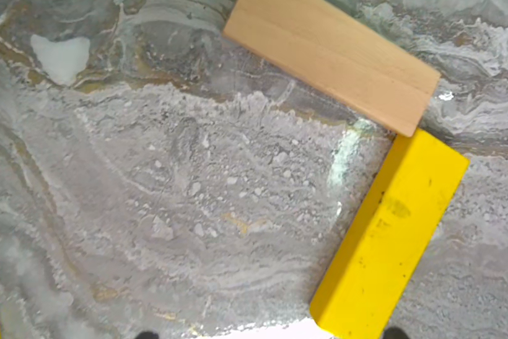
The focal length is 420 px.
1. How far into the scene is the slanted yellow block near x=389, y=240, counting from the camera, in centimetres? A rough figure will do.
About 18 centimetres.
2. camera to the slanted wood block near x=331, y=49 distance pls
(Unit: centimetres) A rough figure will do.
About 17 centimetres.
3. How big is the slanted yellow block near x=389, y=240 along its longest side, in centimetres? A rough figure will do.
Approximately 9 centimetres.
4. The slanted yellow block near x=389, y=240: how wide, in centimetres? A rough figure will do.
Maybe 3 centimetres.
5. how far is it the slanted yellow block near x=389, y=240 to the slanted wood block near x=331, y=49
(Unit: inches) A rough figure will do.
Around 3 inches.
